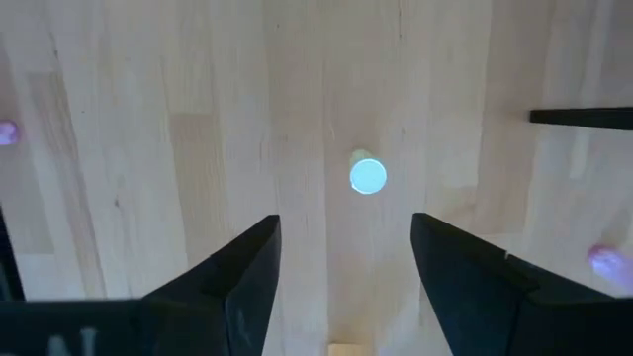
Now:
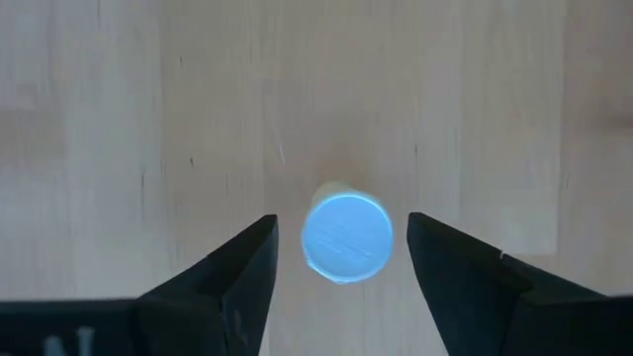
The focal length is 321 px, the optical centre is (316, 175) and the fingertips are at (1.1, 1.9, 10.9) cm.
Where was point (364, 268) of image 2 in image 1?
[377, 191]
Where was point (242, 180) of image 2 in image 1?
[312, 148]
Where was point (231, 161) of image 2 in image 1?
[307, 138]
